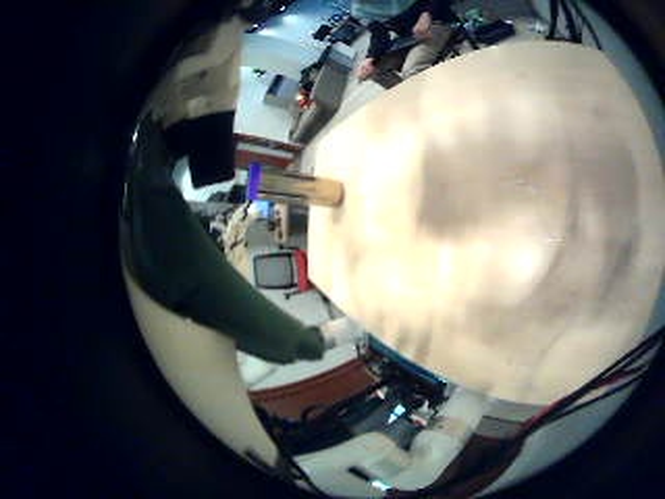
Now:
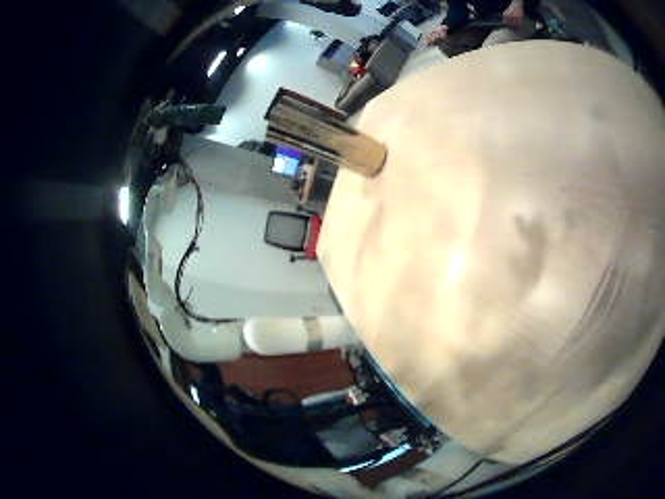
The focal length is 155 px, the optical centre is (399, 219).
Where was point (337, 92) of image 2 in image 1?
[288, 125]
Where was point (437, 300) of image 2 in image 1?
[395, 273]
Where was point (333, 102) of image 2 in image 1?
[286, 136]
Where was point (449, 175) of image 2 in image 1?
[382, 197]
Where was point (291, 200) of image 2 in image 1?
[272, 241]
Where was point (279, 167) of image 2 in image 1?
[252, 212]
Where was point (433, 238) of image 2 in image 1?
[382, 237]
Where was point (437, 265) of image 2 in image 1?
[388, 252]
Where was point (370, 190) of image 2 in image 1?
[338, 217]
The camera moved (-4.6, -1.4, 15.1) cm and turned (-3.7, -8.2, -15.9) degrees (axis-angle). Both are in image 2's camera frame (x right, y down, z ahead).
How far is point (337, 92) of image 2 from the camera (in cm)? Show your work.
Same point in image 1: (288, 125)
Lens distortion: too large to triangulate
Depth by eye ≈ 303.3 cm
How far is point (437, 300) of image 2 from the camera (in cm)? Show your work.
Same point in image 1: (395, 273)
Lens distortion: too large to triangulate
Depth by eye ≈ 20.5 cm
